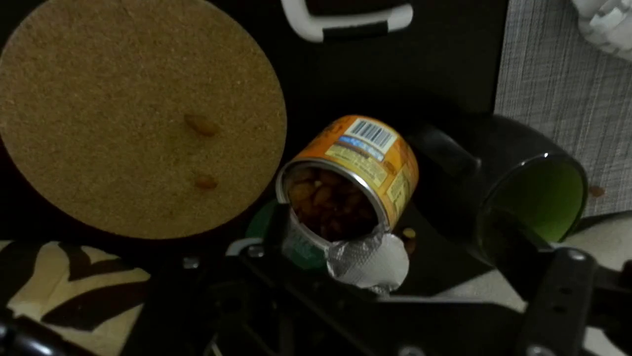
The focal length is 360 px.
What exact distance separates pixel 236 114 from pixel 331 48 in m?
0.08

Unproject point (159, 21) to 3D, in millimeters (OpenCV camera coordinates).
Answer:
(-98, -97, 222)

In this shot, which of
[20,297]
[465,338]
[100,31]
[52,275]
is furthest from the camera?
[100,31]

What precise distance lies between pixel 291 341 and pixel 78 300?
11.1 cm

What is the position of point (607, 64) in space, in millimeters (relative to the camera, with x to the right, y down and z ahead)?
(267, -106, 336)

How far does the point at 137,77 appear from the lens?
23.1 centimetres

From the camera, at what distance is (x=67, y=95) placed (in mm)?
226

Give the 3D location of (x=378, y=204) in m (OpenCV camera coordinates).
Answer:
(0.035, 0.014, 0.212)

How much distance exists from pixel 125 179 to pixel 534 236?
0.25 metres

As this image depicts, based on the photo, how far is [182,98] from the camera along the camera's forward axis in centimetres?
24.3

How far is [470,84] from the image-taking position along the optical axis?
0.31 m

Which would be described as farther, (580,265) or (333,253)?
(333,253)

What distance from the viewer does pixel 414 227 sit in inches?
14.20

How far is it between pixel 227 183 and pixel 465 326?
8.61 inches

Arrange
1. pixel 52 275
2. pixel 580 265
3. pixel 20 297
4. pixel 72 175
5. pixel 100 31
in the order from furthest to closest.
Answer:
1. pixel 72 175
2. pixel 100 31
3. pixel 52 275
4. pixel 20 297
5. pixel 580 265

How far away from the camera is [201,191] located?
27.4 cm

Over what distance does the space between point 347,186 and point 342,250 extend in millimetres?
44

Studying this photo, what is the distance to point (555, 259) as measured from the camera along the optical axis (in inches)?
4.45

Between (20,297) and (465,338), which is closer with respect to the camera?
(465,338)

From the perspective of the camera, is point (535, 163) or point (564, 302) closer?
point (564, 302)

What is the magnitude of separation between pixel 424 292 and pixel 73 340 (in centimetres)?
35.1

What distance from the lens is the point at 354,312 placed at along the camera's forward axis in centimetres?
8.2

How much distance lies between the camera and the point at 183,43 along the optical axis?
0.23 m
